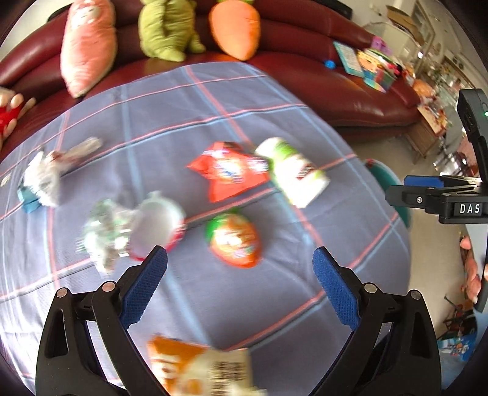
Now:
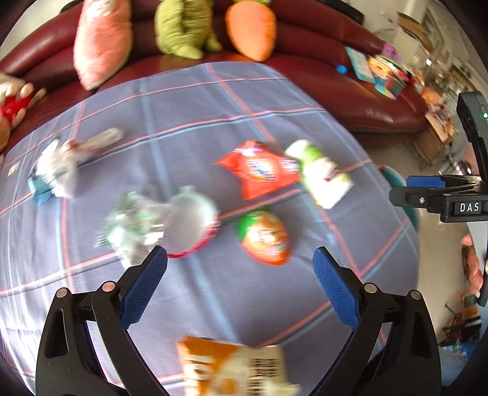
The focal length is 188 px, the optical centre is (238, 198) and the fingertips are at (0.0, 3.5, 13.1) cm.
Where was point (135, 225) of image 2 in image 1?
[107, 230]
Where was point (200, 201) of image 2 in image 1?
[167, 206]
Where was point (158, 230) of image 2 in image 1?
[125, 235]
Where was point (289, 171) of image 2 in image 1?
[257, 171]
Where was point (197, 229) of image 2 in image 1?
[165, 233]
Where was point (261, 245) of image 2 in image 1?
[228, 247]
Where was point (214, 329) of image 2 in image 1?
[184, 330]
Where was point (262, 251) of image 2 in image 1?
[229, 254]
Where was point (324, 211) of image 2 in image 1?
[299, 210]
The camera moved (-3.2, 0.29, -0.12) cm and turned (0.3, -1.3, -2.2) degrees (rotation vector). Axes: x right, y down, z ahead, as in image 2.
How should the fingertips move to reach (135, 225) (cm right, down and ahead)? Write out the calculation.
In image 1: (107, 230)
Lens distortion: too large to triangulate
Estimated depth ≈ 14.5 cm
Right of the camera ≈ -9.0 cm
Down from the camera ≈ 2.4 cm
From the fingertips = (right, down, depth) - fingertips = (-9.0, 2.4, 14.5) - (0.0, 3.5, 13.1) = (-9.0, -1.1, 1.4) cm
Is that point where the fingertips would close? no
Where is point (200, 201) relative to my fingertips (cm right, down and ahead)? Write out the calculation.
In image 1: (167, 206)
Lens distortion: too large to triangulate
Estimated depth ≈ 19.8 cm
Right of the camera = (x - centre x) * depth / focal length = (200 - 238) * 19.8 / 188 = -4.0 cm
Down from the camera = (y - centre y) * depth / focal length = (201 - 198) * 19.8 / 188 = 0.3 cm
From the fingertips = (right, down, depth) - fingertips = (-4.0, 0.3, 19.8) - (0.0, 3.5, 13.1) = (-4.0, -3.2, 6.7) cm
Is that point where the fingertips would close? no
